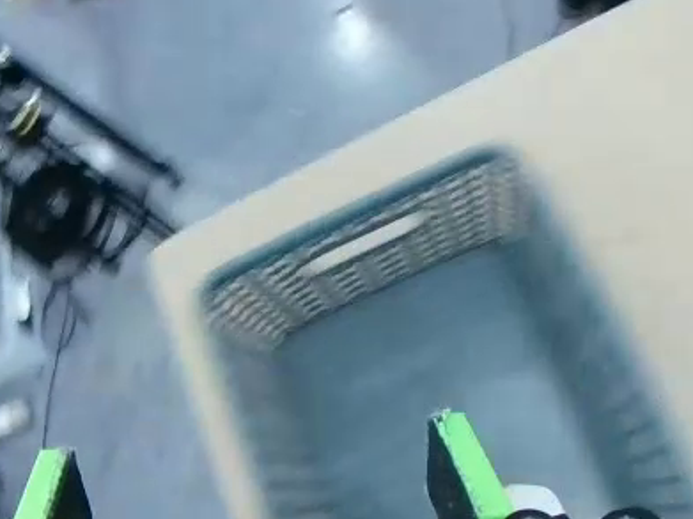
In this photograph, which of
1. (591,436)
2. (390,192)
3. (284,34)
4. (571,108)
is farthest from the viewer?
(284,34)

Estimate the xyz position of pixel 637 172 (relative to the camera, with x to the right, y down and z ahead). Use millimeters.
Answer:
(233, -68, 474)

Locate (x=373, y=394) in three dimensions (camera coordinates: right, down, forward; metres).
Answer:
(0.020, 0.098, 0.461)

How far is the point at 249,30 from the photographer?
1.82 metres

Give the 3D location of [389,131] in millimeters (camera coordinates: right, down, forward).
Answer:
(38, -109, 544)

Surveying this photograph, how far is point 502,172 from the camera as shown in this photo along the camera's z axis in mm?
383

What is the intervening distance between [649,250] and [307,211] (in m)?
0.28

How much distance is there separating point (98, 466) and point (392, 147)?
1.28m

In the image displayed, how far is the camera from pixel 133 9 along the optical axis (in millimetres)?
2021

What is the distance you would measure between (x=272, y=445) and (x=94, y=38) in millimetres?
2043

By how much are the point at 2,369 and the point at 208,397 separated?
135.0 centimetres

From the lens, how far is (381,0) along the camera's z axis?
5.700 feet

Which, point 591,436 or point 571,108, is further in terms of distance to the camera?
point 571,108

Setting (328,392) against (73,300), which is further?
(73,300)

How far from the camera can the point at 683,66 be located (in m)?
0.49

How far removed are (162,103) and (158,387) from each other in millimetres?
848

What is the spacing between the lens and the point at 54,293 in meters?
1.68

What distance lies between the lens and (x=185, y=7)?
1.94 metres

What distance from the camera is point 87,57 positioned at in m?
2.00

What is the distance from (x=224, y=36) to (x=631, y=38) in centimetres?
154.1

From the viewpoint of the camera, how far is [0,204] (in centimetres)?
188.3

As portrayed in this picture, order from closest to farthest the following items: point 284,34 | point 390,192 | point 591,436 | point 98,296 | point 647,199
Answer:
1. point 390,192
2. point 591,436
3. point 647,199
4. point 98,296
5. point 284,34

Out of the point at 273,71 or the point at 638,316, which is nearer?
the point at 638,316
